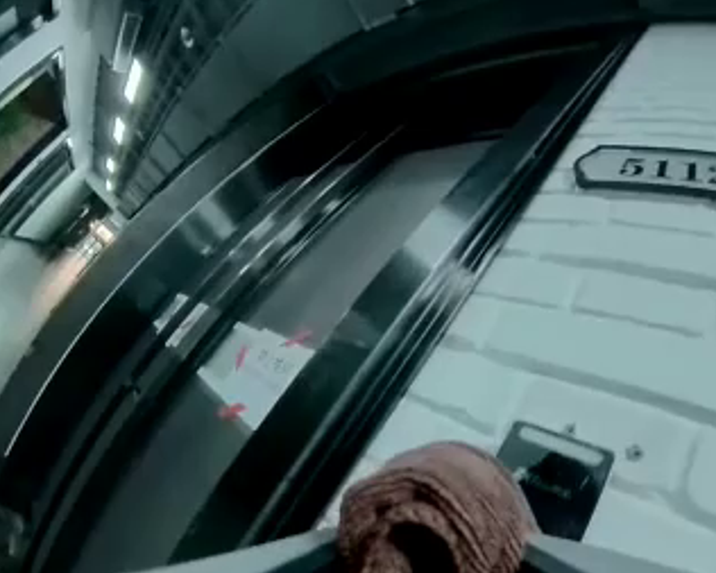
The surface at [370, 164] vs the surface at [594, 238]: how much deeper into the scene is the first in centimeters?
The surface at [370, 164] is 104.6 centimetres farther back.
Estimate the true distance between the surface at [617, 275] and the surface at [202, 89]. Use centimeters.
Around 377.0 centimetres.
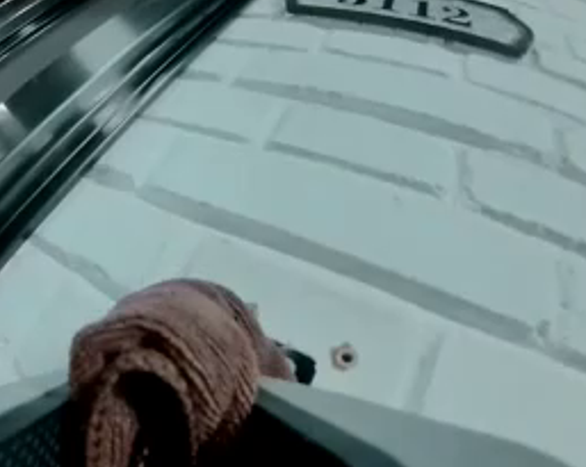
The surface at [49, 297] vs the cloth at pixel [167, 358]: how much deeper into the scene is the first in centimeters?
The surface at [49, 297] is 8.6 centimetres farther back.
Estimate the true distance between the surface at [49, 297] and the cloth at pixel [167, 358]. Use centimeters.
Around 13.7 centimetres.
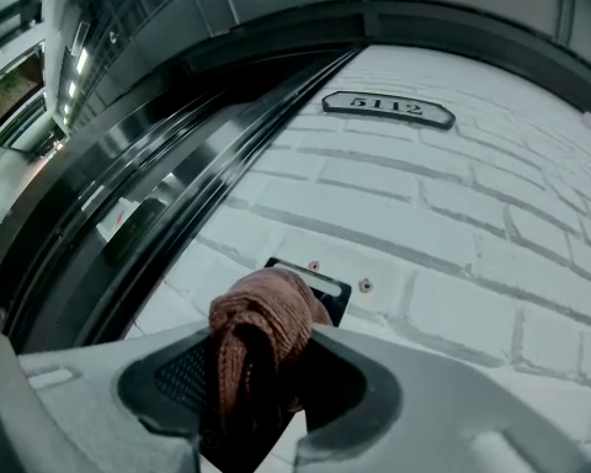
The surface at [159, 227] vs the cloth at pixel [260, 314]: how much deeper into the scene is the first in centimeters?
The surface at [159, 227] is 10.6 centimetres farther back.
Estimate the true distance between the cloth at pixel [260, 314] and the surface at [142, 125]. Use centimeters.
Around 227.1 centimetres.
